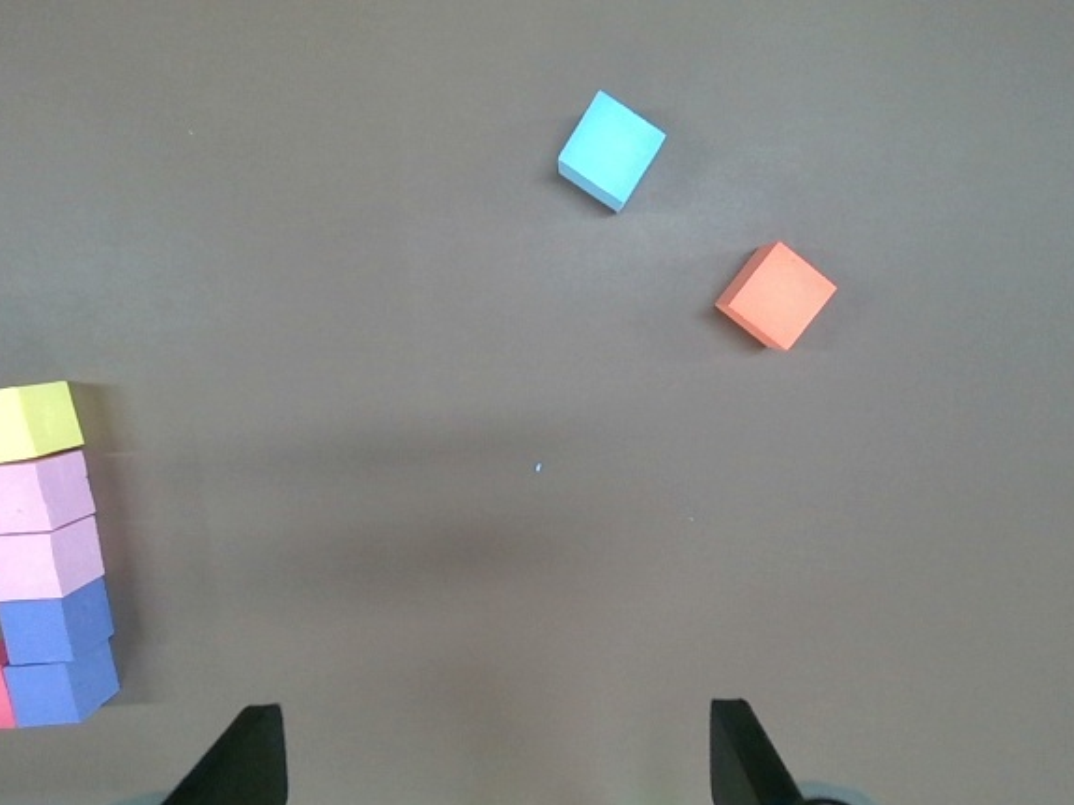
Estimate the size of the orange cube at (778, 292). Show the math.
Actual size ~ 6.6 cm
Edges: (749, 329), (804, 260)
Size in the image = sqrt((804 - 749)**2 + (329 - 260)**2) = 88 px
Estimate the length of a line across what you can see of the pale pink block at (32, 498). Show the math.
Actual size ~ 6.0 cm
Edges: (26, 462), (38, 530)
Size in the image = sqrt((38 - 26)**2 + (530 - 462)**2) = 69 px
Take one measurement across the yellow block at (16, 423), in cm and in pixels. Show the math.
Actual size ~ 6.1 cm
Edges: (11, 387), (21, 459)
Size in the image = sqrt((21 - 11)**2 + (459 - 387)**2) = 73 px
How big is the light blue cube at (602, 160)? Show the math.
Actual size ~ 6.6 cm
Edges: (583, 190), (634, 114)
Size in the image = sqrt((634 - 583)**2 + (190 - 114)**2) = 92 px
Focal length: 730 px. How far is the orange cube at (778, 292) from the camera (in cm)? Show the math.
Depth = focal length * actual size / size in the image = 730 * 6.6 / 88 = 54.8 cm
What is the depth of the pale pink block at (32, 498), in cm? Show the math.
Depth = focal length * actual size / size in the image = 730 * 6.0 / 69 = 63.5 cm
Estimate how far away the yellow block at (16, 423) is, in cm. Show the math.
Depth = focal length * actual size / size in the image = 730 * 6.1 / 73 = 61.0 cm
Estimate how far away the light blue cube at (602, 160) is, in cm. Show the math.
Depth = focal length * actual size / size in the image = 730 * 6.6 / 92 = 52.4 cm
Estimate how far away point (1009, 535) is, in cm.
64.7
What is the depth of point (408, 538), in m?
0.670
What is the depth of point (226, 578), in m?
0.684
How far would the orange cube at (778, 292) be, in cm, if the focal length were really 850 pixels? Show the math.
Depth = focal length * actual size / size in the image = 850 * 6.6 / 88 = 63.8 cm
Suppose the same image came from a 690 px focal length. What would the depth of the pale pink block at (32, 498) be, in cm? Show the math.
Depth = focal length * actual size / size in the image = 690 * 6.0 / 69 = 60.0 cm
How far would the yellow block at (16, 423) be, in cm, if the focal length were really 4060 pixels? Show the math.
Depth = focal length * actual size / size in the image = 4060 * 6.1 / 73 = 339.3 cm
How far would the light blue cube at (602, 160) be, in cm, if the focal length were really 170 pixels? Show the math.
Depth = focal length * actual size / size in the image = 170 * 6.6 / 92 = 12.2 cm
